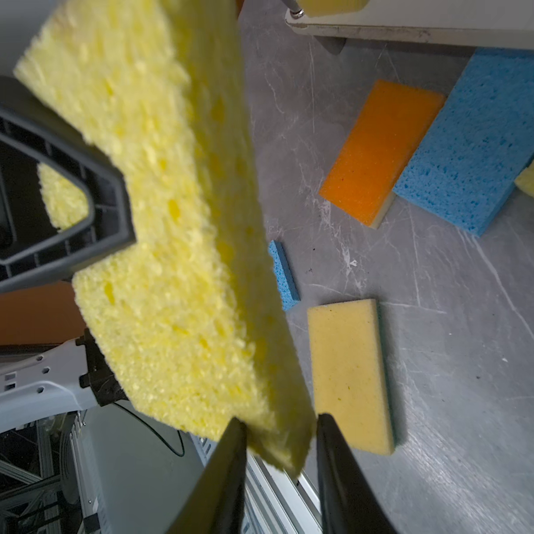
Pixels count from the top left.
the thick yellow sponge at <135, 67> gripper-relative location (centimetres) = 2.5 left, 9.2 up and 0.0 back
nearer jaws the orange sponge at <399, 112> vs the pale yellow sponge at <349, 377> = pale yellow sponge
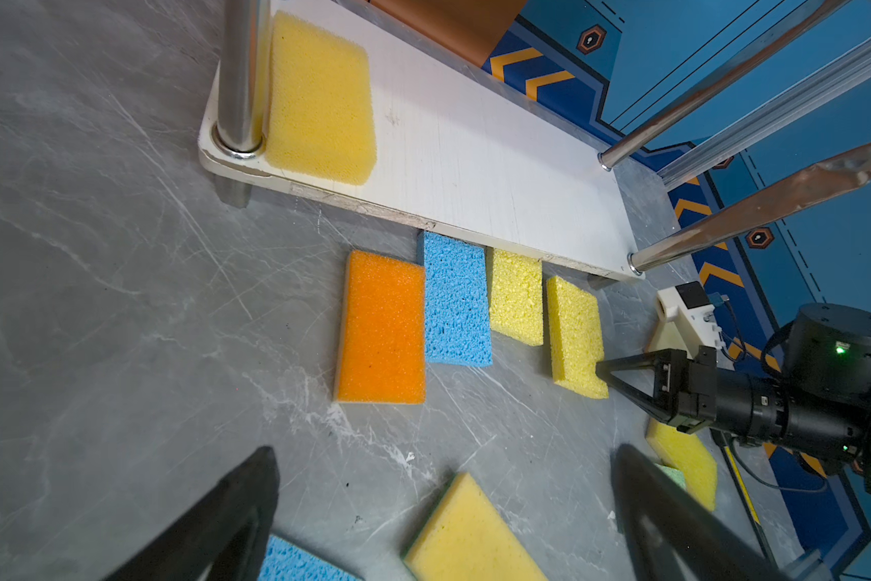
the metal post at <831, 178> gripper-relative location (centimetres) = 35.4 right, 1.7 up and 24.7 forward
nearer jaws the thick yellow sponge at <573, 322> vs the orange sponge at <383, 322> = orange sponge
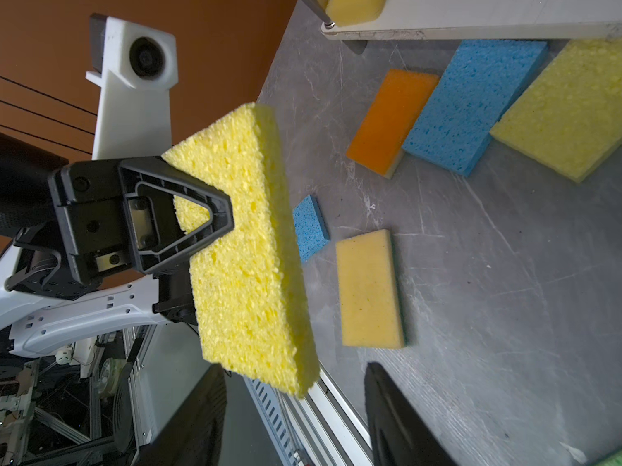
the thick yellow sponge at <247, 274> gripper-relative location (centimetres) = 2.1 left, 0.4 up and 4.8 forward
nearer jaws the orange sponge at <407, 88> vs the pale tan sponge at <365, 265> = pale tan sponge
